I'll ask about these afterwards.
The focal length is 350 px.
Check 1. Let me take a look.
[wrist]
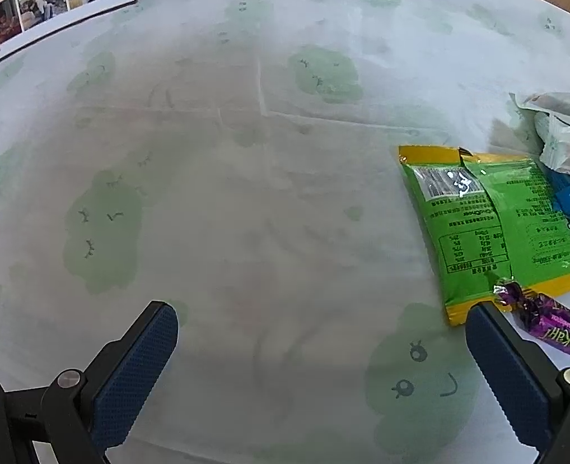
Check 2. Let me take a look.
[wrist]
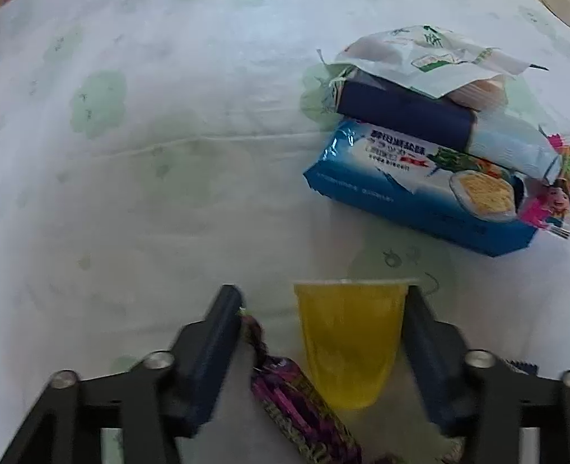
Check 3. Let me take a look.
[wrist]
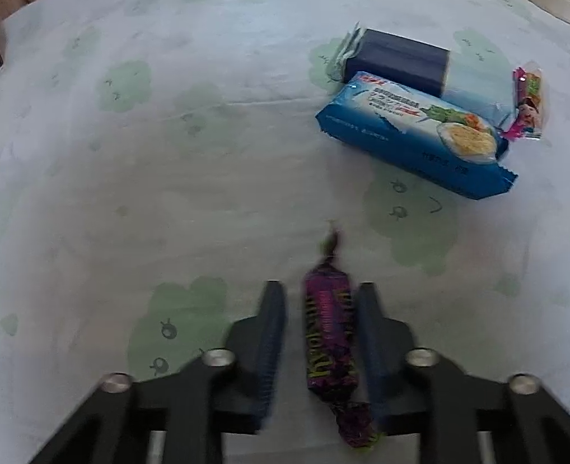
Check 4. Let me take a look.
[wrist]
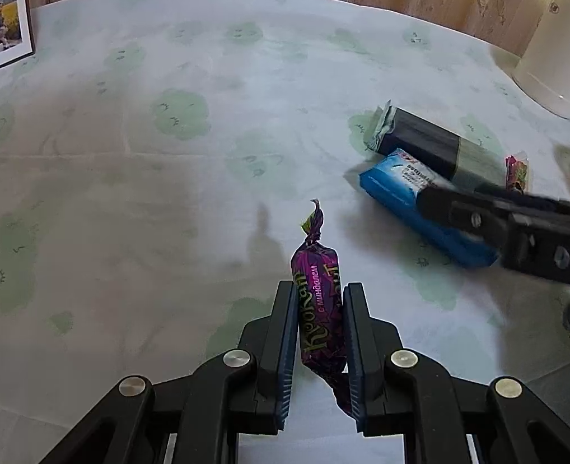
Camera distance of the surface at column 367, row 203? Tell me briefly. 9 inches, roughly.
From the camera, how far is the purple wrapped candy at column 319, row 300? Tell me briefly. 5 inches from the camera.
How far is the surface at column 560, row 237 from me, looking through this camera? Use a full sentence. The camera is 4 inches from the surface at column 560, row 237.
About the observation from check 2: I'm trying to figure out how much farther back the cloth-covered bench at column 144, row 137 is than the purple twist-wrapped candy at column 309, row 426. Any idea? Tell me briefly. Around 3 inches, I think.
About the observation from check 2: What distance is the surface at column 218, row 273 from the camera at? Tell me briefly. I'd estimate 5 inches.
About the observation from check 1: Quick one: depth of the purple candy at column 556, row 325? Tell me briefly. Depth: 4 inches.
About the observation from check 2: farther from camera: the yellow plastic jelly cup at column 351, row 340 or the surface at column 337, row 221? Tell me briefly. The surface at column 337, row 221 is further.
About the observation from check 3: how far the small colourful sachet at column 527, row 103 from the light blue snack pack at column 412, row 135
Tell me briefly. About 4 inches apart.
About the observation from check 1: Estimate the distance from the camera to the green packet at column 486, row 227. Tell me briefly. Looks like 5 inches.
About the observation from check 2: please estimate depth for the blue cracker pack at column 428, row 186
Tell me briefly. It's 5 inches away.
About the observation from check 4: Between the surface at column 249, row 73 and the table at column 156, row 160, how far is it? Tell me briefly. Straight line: 5 inches.
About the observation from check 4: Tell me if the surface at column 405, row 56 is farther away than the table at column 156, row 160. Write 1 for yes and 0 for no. 1
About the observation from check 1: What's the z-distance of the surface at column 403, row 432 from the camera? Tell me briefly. I'd say 4 inches.
